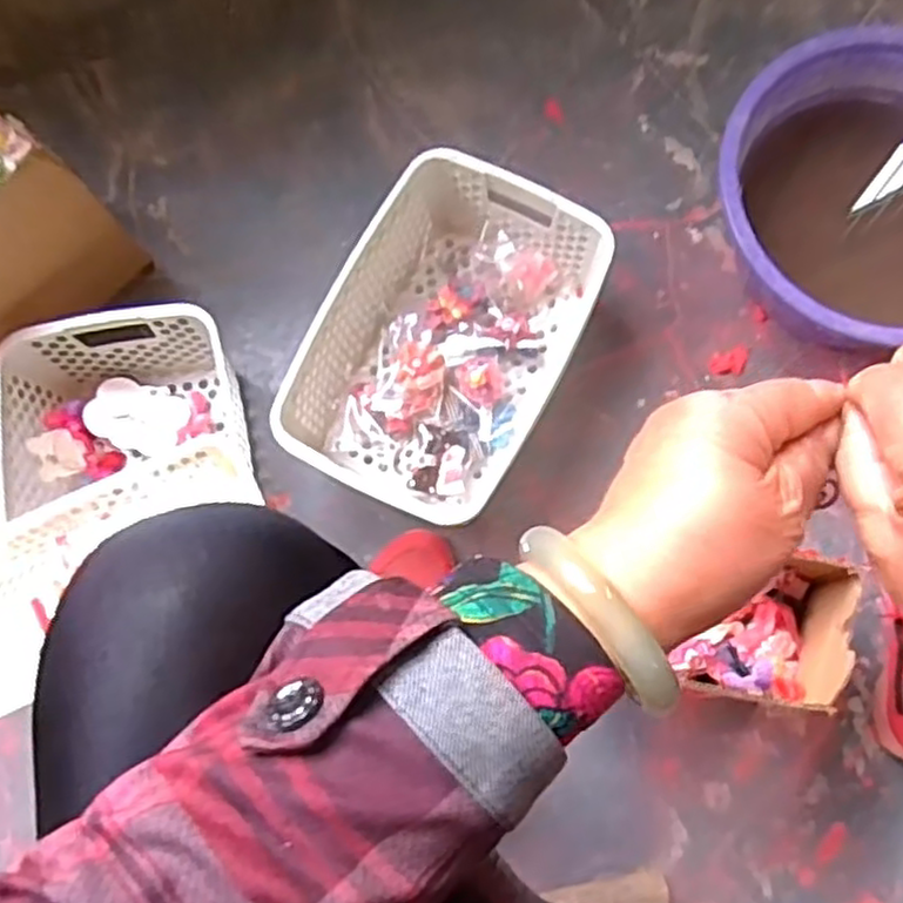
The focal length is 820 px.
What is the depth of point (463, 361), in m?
0.67
